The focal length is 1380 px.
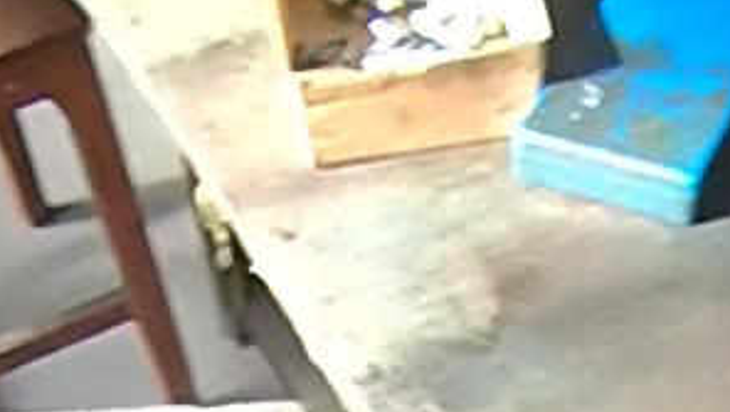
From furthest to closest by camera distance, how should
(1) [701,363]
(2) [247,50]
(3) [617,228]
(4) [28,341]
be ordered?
(4) [28,341]
(2) [247,50]
(3) [617,228]
(1) [701,363]

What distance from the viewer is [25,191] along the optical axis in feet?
5.165

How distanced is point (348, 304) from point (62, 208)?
1.081 metres

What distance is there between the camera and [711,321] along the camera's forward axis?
1.841 ft

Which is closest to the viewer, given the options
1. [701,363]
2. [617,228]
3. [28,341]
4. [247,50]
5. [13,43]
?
[701,363]

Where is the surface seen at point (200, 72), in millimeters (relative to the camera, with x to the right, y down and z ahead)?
(-85, -70, 729)

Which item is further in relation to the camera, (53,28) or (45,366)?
(45,366)

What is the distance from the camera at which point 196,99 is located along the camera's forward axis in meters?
0.717

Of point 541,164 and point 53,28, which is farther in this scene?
point 53,28

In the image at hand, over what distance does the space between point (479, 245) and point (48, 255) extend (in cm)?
109.9

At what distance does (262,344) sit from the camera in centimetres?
139.4

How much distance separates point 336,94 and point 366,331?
11.4 cm

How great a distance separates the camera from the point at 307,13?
764mm

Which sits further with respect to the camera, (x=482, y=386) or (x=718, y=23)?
(x=718, y=23)

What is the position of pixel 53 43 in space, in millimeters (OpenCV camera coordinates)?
(-231, -121, 1043)

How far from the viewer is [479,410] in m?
0.544

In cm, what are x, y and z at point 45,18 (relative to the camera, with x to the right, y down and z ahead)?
(-24.4, -14.4, 107.7)

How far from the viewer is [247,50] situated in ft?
2.444

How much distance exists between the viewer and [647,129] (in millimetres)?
622

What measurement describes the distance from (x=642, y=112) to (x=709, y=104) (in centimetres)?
3.2

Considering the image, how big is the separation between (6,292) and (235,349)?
1.226ft

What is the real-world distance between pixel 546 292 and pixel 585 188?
2.37 inches

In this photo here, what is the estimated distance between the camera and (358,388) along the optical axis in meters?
0.561
